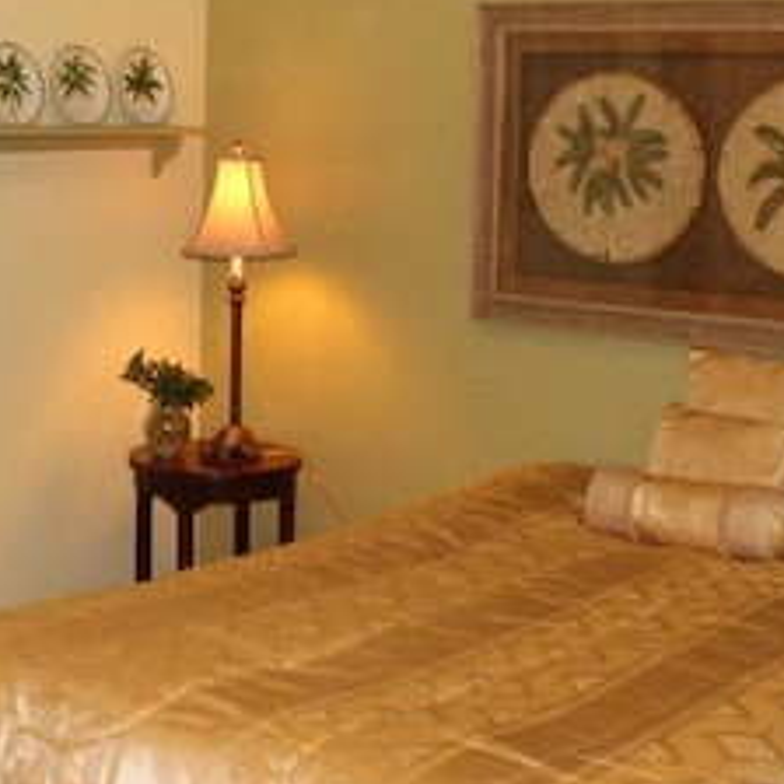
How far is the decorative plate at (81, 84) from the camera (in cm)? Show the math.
Endpoints: (81, 44), (81, 125)
Real size ≈ 19.9 cm
Apparent size = 125 - 44 = 81 px
Focal length ≈ 1850 px
Depth = focal length * real size / apparent size = 1850 * 19.9 / 81 = 454.5 cm
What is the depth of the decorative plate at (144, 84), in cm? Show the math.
Endpoints: (142, 45), (142, 123)
Real size ≈ 20.1 cm
Apparent size = 123 - 45 = 78 px
Depth = focal length * real size / apparent size = 1850 * 20.1 / 78 = 476.7 cm
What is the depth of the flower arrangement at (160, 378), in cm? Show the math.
Endpoints: (126, 361), (208, 400)
Real size ≈ 22.3 cm
Apparent size = sqrt((208 - 126)^2 + (400 - 361)^2) = 91 px
Depth = focal length * real size / apparent size = 1850 * 22.3 / 91 = 453.4 cm
